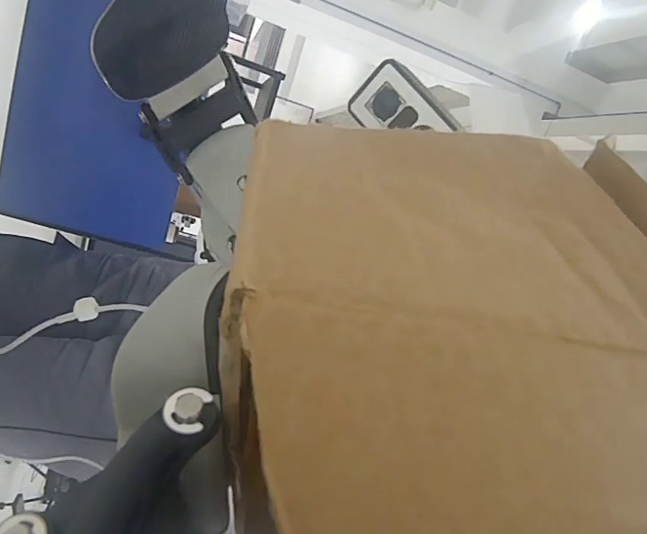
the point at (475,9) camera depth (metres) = 5.9
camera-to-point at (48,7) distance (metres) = 0.5
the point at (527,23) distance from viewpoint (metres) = 5.6
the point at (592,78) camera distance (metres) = 5.8
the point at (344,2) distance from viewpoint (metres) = 5.5
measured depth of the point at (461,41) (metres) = 5.7
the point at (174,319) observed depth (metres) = 0.1
